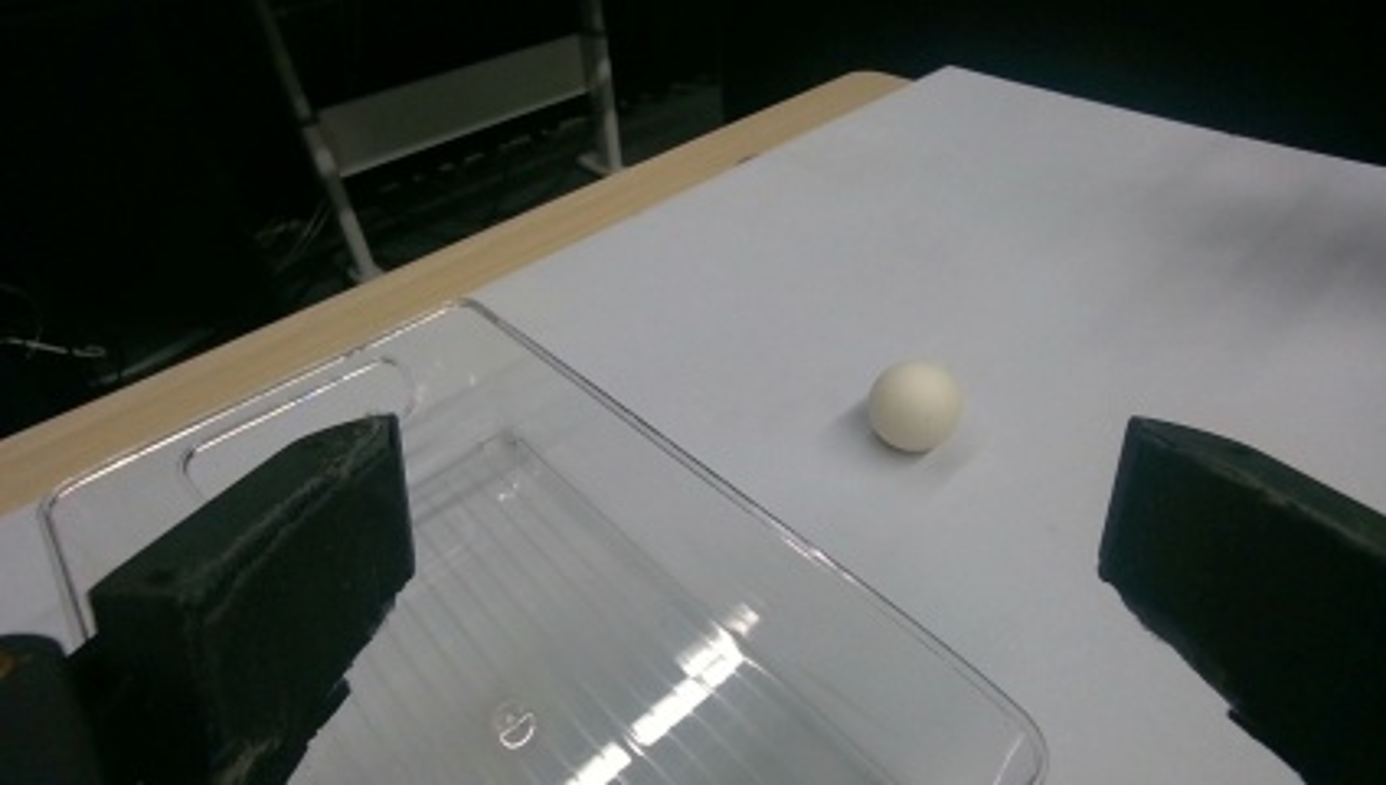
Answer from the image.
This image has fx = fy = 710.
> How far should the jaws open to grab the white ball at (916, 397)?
0.040 m.
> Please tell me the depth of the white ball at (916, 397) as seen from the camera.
0.299 m.
